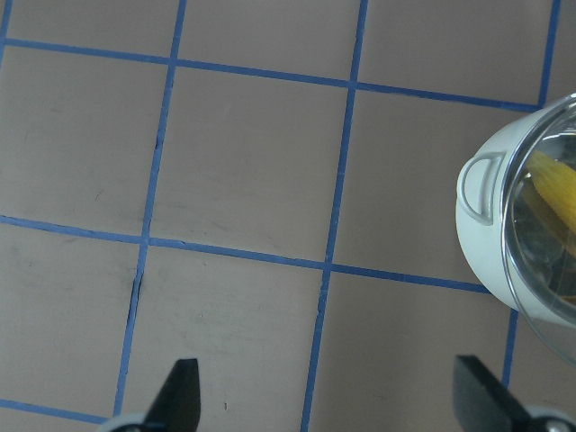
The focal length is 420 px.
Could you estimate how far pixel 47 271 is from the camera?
544 millimetres

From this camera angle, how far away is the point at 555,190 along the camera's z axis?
44.9 centimetres

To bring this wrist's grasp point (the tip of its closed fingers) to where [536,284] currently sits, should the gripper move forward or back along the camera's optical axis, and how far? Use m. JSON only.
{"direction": "forward", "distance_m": 0.237}

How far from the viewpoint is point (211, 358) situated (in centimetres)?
53.1

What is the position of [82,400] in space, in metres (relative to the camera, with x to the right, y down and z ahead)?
(-0.271, 0.240, 0.536)

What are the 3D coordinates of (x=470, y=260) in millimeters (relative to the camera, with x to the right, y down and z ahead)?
(210, 53, 489)

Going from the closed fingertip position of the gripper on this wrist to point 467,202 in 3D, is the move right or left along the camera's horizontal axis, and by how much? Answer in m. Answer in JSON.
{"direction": "right", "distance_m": 0.163}

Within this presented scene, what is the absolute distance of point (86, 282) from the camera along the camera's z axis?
1.777 ft

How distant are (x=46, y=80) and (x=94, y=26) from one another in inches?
3.80

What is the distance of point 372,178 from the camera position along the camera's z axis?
53.5 cm

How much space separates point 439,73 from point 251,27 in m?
0.253

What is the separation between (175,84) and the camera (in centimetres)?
54.9

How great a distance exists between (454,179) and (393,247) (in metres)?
0.117

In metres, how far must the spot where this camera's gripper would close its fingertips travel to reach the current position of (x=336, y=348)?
0.385

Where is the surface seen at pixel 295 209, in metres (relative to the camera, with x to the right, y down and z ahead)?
(0.005, -0.008, 0.537)

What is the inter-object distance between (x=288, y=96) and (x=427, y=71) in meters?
0.183

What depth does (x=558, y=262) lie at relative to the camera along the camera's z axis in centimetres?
47.8

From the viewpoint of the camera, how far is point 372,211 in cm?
53.3

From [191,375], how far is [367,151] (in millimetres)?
444

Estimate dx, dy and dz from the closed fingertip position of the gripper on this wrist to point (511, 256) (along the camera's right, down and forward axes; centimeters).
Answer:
(19.8, -2.0, 23.6)

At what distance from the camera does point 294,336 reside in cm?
52.9

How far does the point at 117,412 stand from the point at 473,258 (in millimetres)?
482
